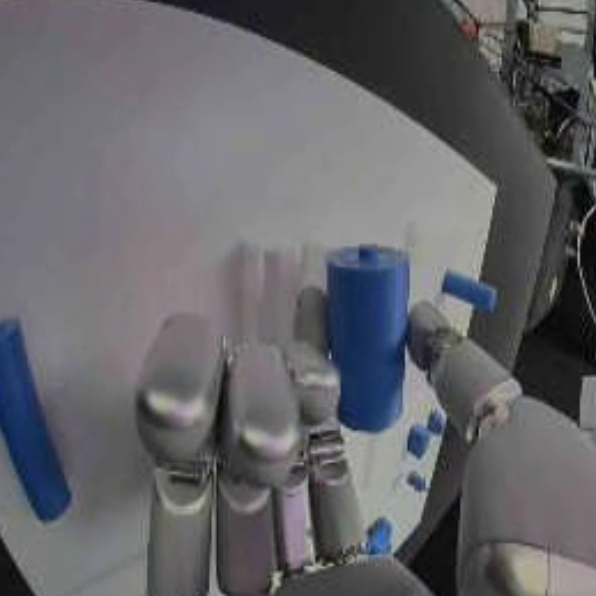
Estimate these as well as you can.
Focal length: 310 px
Need the farther of pixel (344, 63) and pixel (364, 189) from the camera. -> Pixel (364, 189)
Need the farther of pixel (493, 132) and pixel (475, 83) from the camera. -> Pixel (493, 132)
Need the farther of pixel (263, 166) and pixel (495, 155) from the camera. -> Pixel (495, 155)
i need the depth for pixel (385, 205) -> 16.5 centimetres
How far would I have to move to get from pixel (493, 132) to pixel (263, 166) in a straight line? -> 23.0 centimetres
Measure how far pixel (344, 63) and pixel (385, 205) are from each other. -> 6.4 centimetres
what's the real distance pixel (475, 83) to pixel (495, 155) -> 7.0 centimetres
